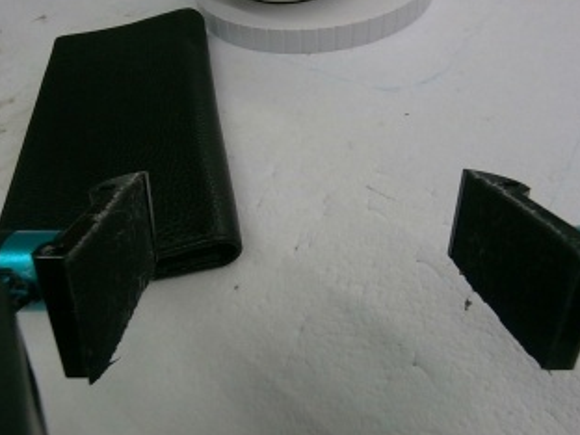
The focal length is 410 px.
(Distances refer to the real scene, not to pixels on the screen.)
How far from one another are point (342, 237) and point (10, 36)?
1.007 feet

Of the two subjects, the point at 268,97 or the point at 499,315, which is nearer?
the point at 499,315

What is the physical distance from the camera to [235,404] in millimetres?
124

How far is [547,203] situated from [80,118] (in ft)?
0.684

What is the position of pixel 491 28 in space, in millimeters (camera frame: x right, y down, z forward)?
(120, -113, 246)

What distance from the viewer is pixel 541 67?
218 mm

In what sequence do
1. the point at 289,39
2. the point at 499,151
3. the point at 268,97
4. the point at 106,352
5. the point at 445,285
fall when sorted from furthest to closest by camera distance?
the point at 289,39 > the point at 268,97 > the point at 499,151 > the point at 445,285 > the point at 106,352

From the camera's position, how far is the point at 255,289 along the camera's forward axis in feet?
0.487

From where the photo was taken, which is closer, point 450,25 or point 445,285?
point 445,285

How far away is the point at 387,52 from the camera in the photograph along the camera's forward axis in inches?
9.38

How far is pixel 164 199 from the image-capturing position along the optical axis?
0.152 meters

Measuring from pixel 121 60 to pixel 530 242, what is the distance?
21.9 cm

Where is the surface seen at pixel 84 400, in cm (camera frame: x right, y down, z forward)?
(-6.7, 5.9, 12.7)

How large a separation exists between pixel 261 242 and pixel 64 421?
0.292 feet

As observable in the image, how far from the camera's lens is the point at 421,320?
0.448 feet

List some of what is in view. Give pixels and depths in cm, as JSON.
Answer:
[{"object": "wallet", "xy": [129, 125], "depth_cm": 18.2}]

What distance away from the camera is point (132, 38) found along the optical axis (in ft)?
0.774

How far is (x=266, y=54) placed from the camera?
24.7 cm
